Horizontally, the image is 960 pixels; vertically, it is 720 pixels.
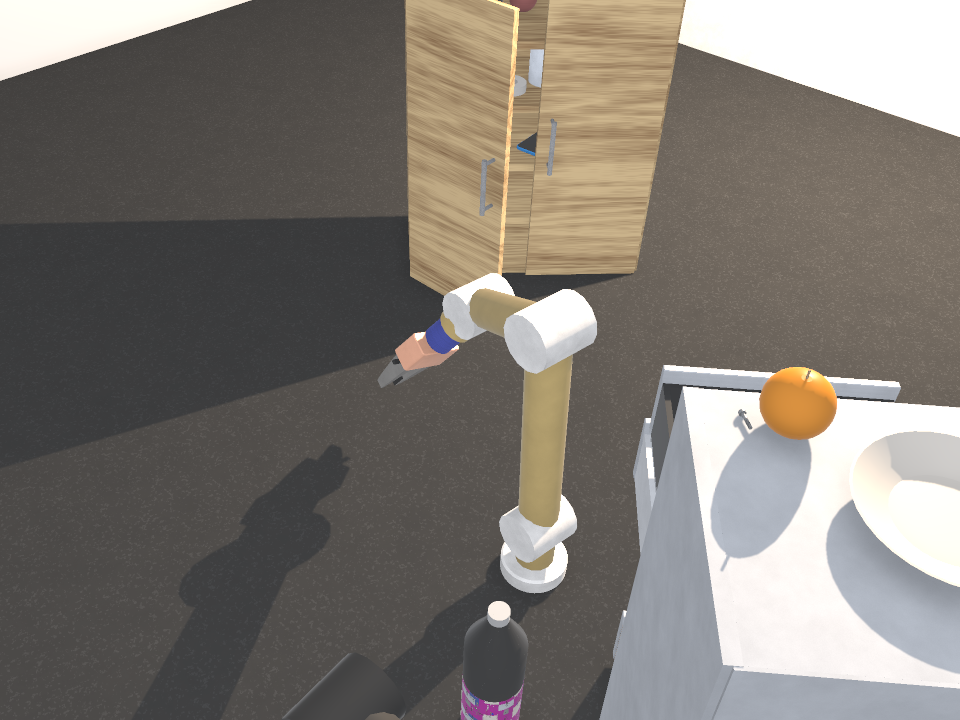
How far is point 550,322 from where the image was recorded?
4.119 ft

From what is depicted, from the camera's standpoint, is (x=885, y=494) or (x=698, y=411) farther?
(x=698, y=411)

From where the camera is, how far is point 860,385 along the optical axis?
1.206 m

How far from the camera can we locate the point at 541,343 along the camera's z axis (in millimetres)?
1247

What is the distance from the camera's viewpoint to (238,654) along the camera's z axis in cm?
148.9

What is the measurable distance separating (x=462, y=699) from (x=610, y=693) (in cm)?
21.4

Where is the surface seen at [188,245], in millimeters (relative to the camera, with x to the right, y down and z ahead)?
(-740, -291, 2340)

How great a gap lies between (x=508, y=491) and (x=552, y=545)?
9.69 inches

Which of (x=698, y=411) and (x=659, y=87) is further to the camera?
(x=659, y=87)

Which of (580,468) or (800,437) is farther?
(580,468)

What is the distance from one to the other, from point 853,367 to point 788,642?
1489 millimetres

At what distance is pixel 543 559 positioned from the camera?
157.4 centimetres

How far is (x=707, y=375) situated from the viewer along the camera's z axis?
47.75 inches

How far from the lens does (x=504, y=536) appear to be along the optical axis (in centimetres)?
157.0

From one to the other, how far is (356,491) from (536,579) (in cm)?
39.6

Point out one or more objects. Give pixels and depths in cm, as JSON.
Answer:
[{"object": "bottle", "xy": [493, 666], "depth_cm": 122.5}]

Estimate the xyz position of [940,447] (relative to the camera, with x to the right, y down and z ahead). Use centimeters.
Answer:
(44.0, 8.4, 88.0)

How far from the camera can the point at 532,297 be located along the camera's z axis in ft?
7.322
